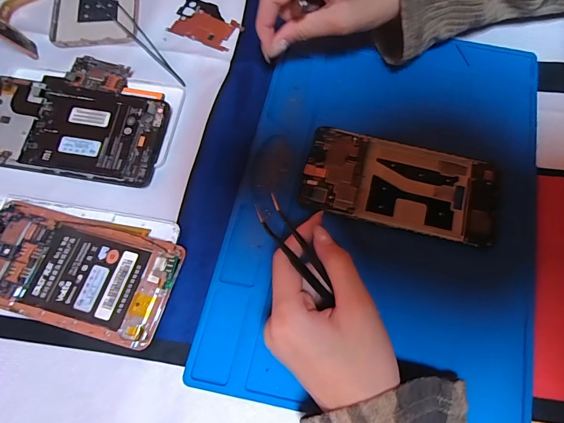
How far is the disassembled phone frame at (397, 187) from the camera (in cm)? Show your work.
Edges: (303, 164), (496, 207)
Physical span ≈ 15.5 cm
Span in the image = √((496 - 303)² + (207 - 164)²) = 198 px
Focal length ≈ 360 px
Depth = focal length × physical span / span in the image = 360 × 15.5 / 198 = 28.2 cm
